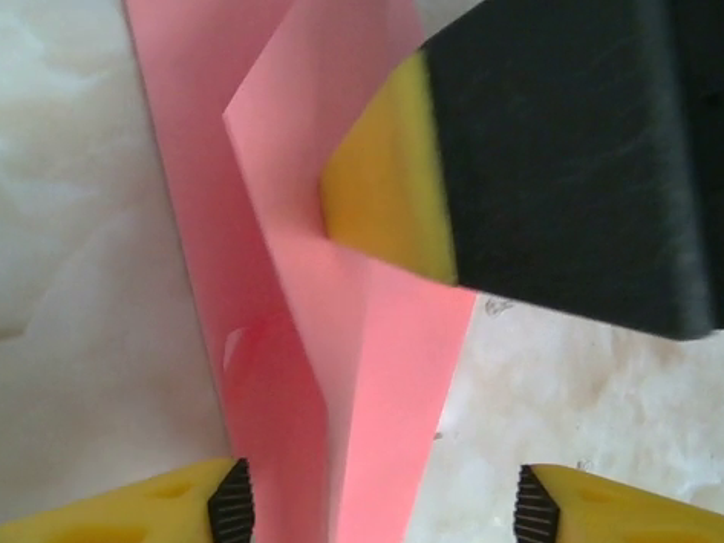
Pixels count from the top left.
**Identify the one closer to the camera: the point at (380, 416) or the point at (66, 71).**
The point at (66, 71).

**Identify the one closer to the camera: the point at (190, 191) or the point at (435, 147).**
The point at (435, 147).

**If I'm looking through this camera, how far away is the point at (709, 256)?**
About 8.1 centimeters.

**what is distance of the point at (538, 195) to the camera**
About 8.4 centimeters.

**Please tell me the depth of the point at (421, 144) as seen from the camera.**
About 9.0 centimeters.

